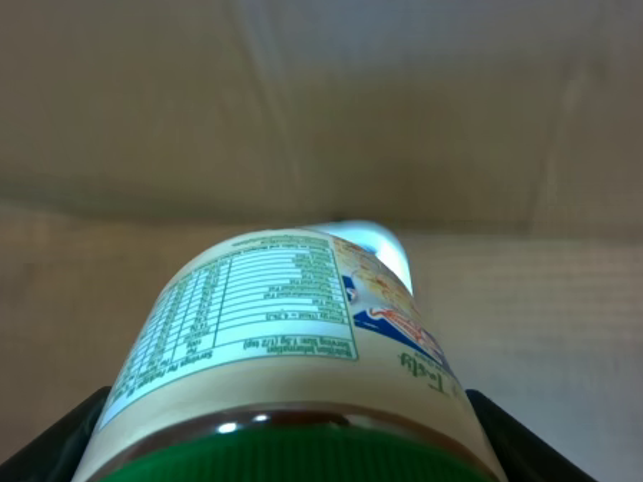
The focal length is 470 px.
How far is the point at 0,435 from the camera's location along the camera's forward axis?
0.988 ft

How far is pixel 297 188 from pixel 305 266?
0.754 ft

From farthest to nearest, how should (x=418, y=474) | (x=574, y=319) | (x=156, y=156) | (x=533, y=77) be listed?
1. (x=156, y=156)
2. (x=574, y=319)
3. (x=533, y=77)
4. (x=418, y=474)

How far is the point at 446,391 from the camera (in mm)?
75

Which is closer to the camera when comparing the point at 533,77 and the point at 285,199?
the point at 533,77

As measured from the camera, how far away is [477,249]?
0.988 ft

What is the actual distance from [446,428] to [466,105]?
201 mm

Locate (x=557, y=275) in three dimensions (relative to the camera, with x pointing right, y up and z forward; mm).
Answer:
(142, -21, 283)

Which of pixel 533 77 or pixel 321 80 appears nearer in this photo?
pixel 533 77

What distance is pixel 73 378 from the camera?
0.31 m

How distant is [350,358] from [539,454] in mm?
30

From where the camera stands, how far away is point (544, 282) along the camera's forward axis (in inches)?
11.12

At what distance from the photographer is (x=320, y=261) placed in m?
0.10

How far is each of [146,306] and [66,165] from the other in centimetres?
12.8

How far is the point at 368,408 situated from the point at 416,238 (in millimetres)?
259

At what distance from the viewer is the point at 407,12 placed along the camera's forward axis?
0.647ft

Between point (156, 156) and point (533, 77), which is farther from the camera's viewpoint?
point (156, 156)

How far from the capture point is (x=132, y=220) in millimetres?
375

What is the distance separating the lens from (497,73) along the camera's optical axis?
8.52 inches

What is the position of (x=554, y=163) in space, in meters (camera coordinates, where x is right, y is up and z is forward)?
(0.129, 0.043, 0.262)

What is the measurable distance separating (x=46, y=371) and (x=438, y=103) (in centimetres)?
31.3

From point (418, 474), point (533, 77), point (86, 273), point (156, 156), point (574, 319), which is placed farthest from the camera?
point (86, 273)

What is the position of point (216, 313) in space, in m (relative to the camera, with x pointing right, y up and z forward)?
(-0.018, -0.013, 0.081)
